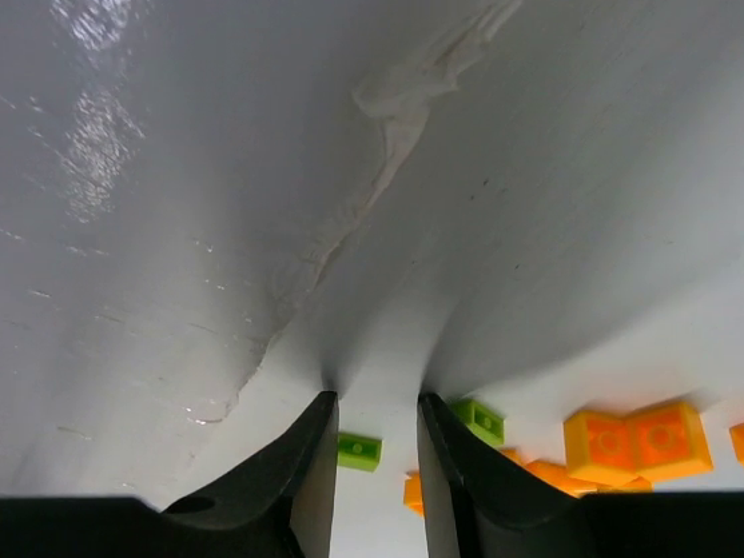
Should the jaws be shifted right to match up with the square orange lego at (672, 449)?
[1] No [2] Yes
2

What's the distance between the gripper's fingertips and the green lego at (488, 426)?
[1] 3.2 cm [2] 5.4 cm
1

